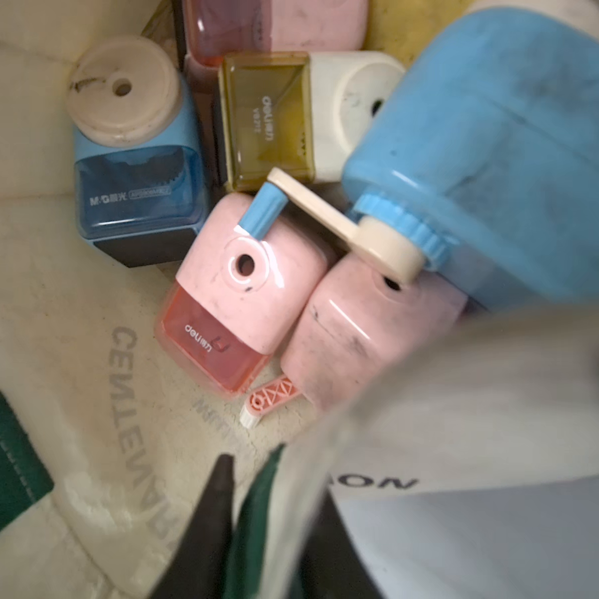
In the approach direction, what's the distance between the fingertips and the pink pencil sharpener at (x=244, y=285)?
about 1.8 inches
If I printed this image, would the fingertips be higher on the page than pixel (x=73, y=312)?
no
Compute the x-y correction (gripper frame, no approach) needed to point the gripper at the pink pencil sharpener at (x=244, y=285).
left: 0.2 inches, up: 1.3 inches
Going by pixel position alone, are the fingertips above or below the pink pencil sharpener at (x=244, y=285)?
below
